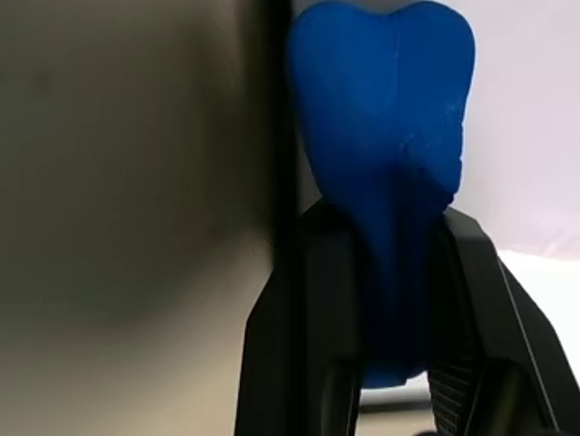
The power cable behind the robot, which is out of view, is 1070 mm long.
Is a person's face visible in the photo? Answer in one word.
No
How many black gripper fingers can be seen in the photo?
Two fingers
What's the distance to point column 420, row 200 from the camera position? Give it in cm.
11.7 cm
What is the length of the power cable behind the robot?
The power cable is 1070 mm long.
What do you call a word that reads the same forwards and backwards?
A word that reads the same in both directions is called a palindrome.
What's the depth to point column 290, row 156? Give it in cm.
15.2 cm
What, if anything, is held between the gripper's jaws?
The gripper is holding a smooth blue object with a rounded, two-lobed end.
Tell me the distance from the viewpoint to the spot located at column 381, row 138. Give it in cm.
11.7 cm
Give me the direct distance from point column 420, row 200 to the spot located at column 381, row 138. Give it in cm.
1.4 cm
